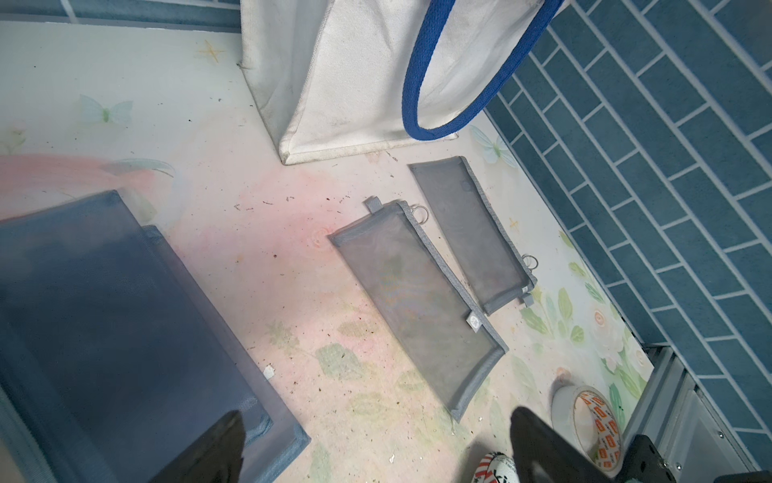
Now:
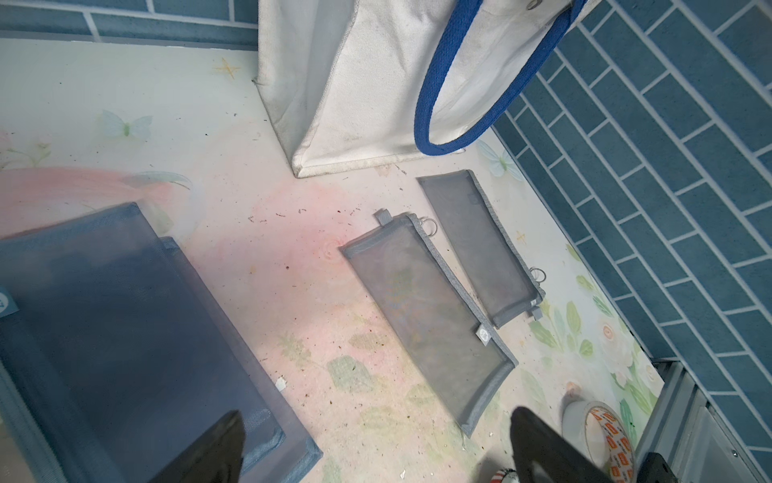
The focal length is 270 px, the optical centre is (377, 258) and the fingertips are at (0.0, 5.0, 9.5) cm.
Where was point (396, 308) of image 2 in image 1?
[386, 296]
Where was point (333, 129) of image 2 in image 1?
[319, 113]
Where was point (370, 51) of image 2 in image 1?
[354, 29]
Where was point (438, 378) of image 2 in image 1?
[428, 365]
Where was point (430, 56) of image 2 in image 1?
[415, 34]
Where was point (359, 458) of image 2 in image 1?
[348, 443]
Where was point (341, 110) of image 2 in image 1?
[327, 93]
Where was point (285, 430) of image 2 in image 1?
[272, 417]
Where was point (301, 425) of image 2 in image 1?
[289, 412]
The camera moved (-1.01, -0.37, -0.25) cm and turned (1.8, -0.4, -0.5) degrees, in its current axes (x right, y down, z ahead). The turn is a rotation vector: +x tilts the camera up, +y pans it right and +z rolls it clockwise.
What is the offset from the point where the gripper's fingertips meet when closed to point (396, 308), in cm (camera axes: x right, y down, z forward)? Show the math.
Same point in image 1: (386, 296)
Lens distortion: small
Without the rotation = (386, 296) rotated by (-1.8, 0.4, 0.5) degrees = (388, 305)
Disparity in x = 388 - 396 = -8 px, too small to triangulate
Depth by eye ~ 31.5 cm
Right of the camera ~ 2.2 cm
Down from the camera ~ 5.4 cm
From the fingertips = (right, down, depth) - fingertips = (2.2, 5.4, 31.5) - (0.0, 5.0, 9.5) = (2.2, 0.4, 22.0) cm
Would the fingertips close on that exact spot? no
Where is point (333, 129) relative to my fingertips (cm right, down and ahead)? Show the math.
Same point in image 1: (319, 113)
Lens distortion: small
Without the rotation = (319, 113) rotated by (-1.8, 0.4, 0.5) degrees = (323, 123)
Disparity in x = 323 - 333 = -10 px
Pixels from centre = 323 - 377 = -54 px
Depth = (focal length * move right - pixels from centre * move ahead) / disparity = (270 * (-1.01) - (-54) * (-0.25)) / (-10) = (-272.7 - 13.5) / (-10) = -286.2 / (-10) = 28.6 cm
Right of the camera ~ -4.7 cm
Down from the camera ~ -12.8 cm
From the fingertips = (right, down, depth) - fingertips = (-4.7, -12.8, 28.6) - (0.0, 5.0, 9.5) = (-4.7, -17.8, 19.1) cm
Would the fingertips close on that exact spot? no
